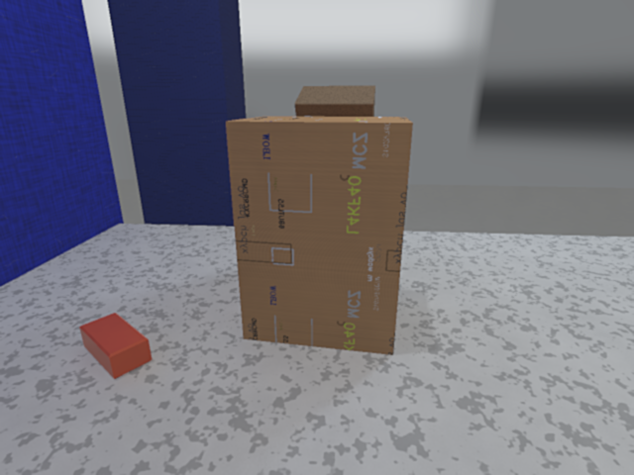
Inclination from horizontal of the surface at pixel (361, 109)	70°
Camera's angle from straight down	70°
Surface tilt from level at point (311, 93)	22°
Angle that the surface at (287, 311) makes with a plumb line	0°
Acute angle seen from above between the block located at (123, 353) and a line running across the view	41°
